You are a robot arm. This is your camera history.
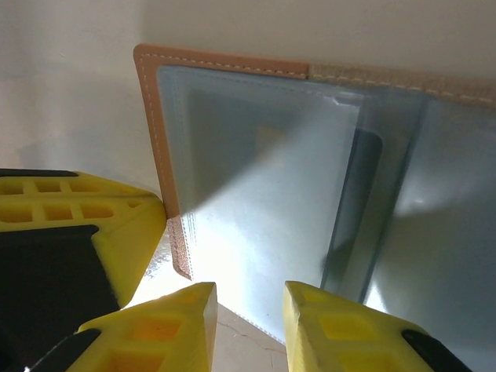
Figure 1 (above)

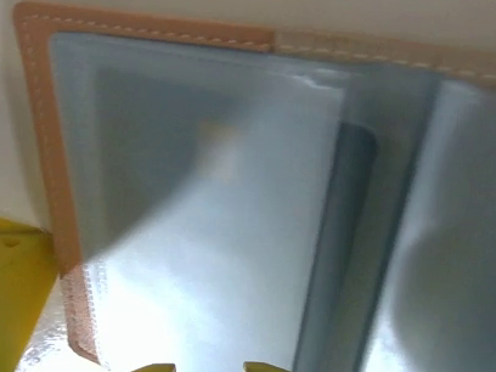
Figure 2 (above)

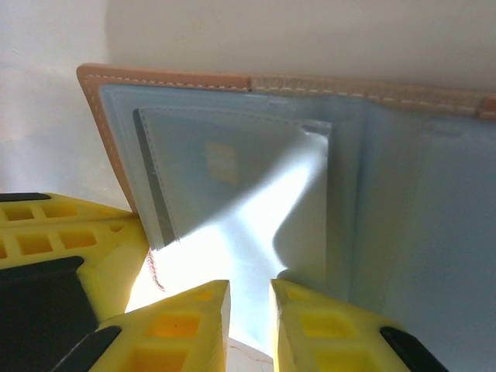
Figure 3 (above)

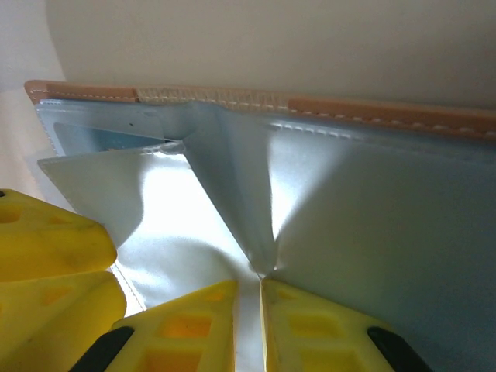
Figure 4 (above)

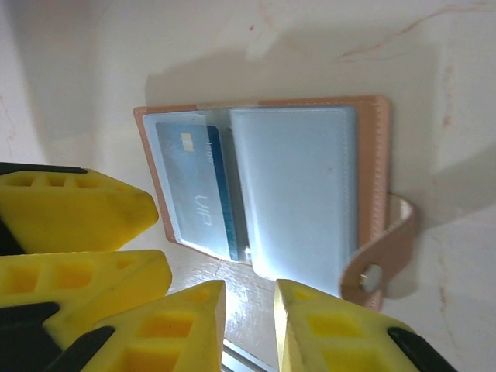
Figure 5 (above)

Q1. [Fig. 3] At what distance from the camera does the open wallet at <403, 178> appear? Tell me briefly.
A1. Around 5.7 cm.

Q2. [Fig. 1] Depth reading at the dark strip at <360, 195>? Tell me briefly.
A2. Depth: 7.6 cm.

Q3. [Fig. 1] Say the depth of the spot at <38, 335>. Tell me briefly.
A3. 9.5 cm from the camera.

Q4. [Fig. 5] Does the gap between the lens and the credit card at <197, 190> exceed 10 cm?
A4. yes

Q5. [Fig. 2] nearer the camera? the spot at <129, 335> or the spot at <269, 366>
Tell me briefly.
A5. It looks like the spot at <269, 366> is nearer.

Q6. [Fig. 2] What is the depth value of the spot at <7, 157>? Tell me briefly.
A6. It's 12.9 cm away.

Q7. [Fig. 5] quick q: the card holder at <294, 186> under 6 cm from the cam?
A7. no

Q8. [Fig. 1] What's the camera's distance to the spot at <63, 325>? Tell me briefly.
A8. 9.9 cm, roughly.

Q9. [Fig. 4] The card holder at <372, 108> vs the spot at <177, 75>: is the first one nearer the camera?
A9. yes

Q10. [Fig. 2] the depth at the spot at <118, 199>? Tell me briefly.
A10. It's about 10.6 cm away.

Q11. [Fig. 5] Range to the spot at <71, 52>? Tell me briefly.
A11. I'd estimate 23.3 cm.

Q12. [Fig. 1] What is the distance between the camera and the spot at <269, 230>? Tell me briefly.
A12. Somewhere near 9.9 cm.

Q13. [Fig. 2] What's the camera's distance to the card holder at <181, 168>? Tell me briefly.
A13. Somewhere near 9.3 cm.

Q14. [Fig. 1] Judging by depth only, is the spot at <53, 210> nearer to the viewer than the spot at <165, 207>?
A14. yes

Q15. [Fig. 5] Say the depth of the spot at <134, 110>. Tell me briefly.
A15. It's roughly 21.2 cm from the lens.

